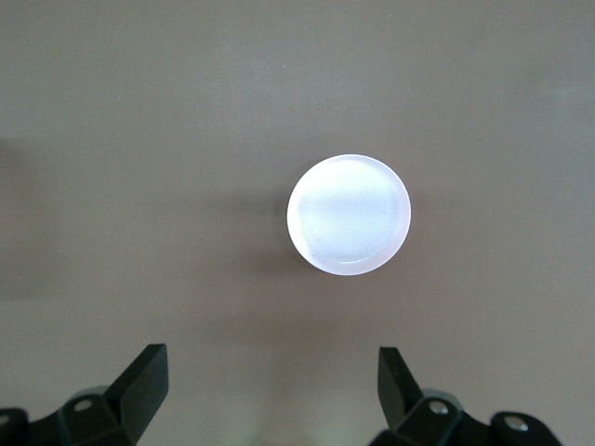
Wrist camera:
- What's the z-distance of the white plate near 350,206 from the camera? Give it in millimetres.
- 549 millimetres
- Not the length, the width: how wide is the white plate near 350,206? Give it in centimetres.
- 18 centimetres
